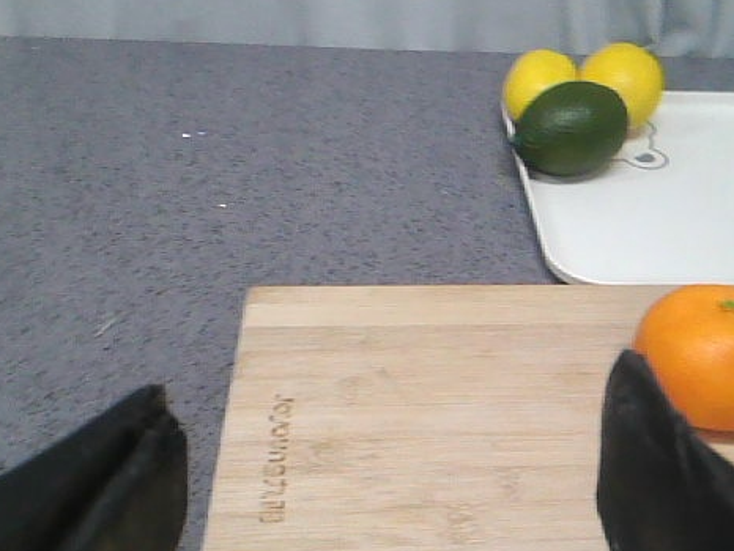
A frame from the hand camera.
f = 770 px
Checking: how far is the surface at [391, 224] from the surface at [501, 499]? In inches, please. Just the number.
9.2
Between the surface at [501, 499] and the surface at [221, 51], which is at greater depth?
surface at [221, 51]
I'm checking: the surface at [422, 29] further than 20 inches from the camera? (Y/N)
Y.
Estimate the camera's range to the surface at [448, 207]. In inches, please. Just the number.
21.2
